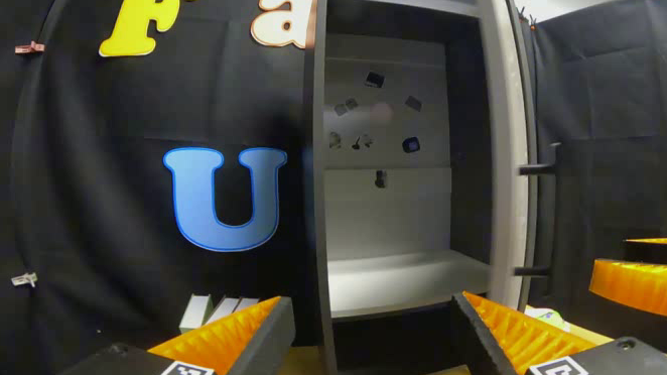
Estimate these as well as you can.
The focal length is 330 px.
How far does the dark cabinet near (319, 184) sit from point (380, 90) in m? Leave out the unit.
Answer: 0.443
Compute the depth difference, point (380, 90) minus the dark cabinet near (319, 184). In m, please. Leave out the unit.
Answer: 0.320
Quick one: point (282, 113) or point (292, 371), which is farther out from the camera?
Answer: point (282, 113)
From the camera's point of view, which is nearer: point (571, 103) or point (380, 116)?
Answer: point (380, 116)
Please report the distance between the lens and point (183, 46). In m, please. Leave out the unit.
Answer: 0.769
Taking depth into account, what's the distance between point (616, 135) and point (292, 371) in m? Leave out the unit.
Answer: 1.440
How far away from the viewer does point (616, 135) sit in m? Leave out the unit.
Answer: 0.898
